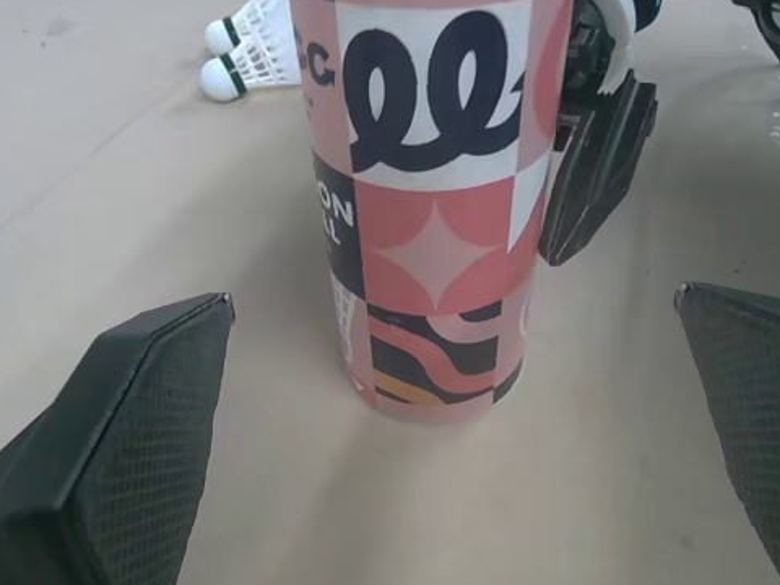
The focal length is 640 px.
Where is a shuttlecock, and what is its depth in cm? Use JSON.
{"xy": [264, 60], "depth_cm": 38.1}
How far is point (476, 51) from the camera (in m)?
0.128
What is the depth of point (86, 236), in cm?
29.4
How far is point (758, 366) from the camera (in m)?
0.080
